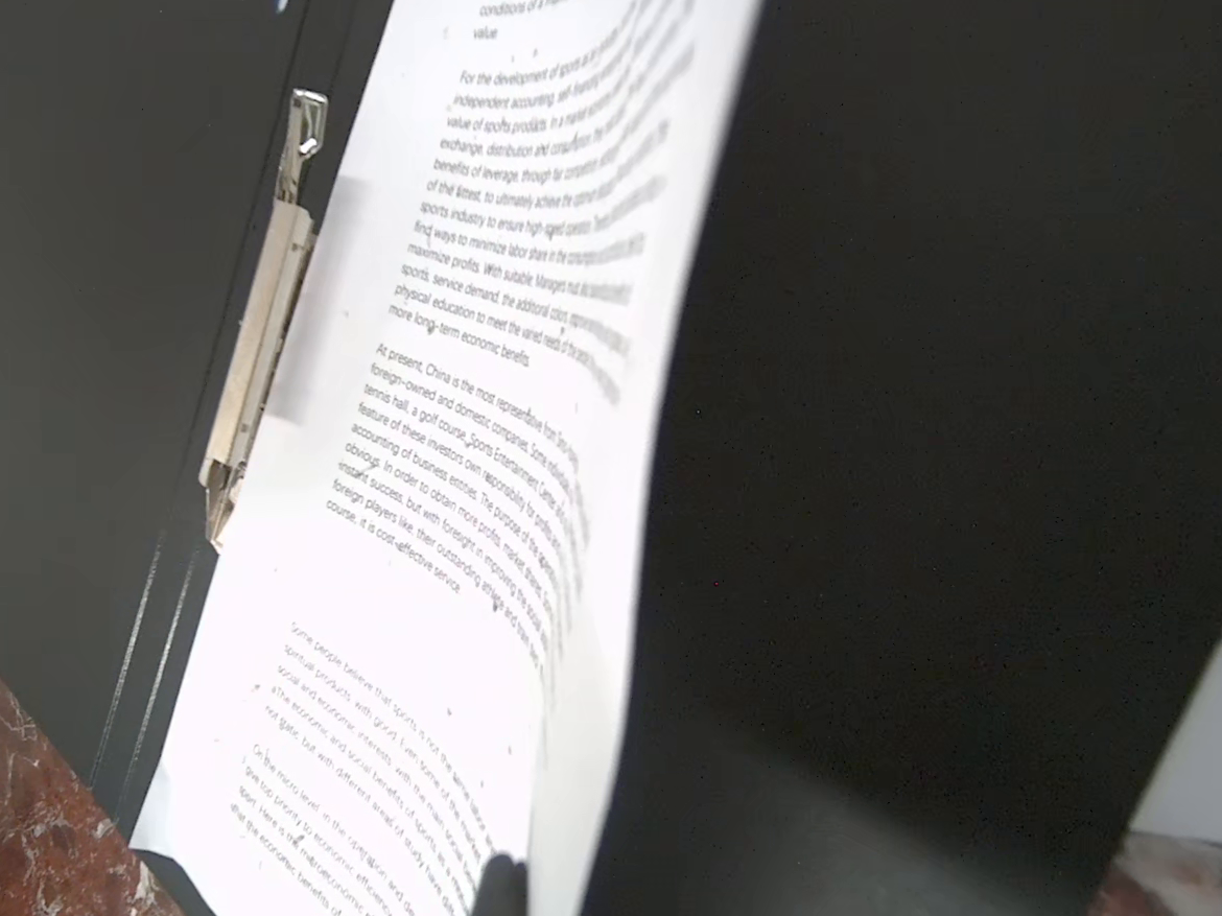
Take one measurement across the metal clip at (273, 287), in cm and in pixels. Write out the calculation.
Physical span ≈ 13.2 cm
Endpoints: (211, 542), (320, 95)
Apparent span = √((320 − 211)² + (542 − 95)²) = 460 px
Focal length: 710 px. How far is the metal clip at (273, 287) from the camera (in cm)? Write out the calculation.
Distance = focal length × physical span ÷ apparent span = 710 × 13.2 ÷ 460 = 20.4 cm
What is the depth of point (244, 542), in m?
0.221
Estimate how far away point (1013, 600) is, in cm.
12.0
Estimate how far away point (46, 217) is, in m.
0.304
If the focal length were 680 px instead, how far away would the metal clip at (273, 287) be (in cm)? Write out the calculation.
Distance = focal length × physical span ÷ apparent span = 680 × 13.2 ÷ 460 = 19.5 cm
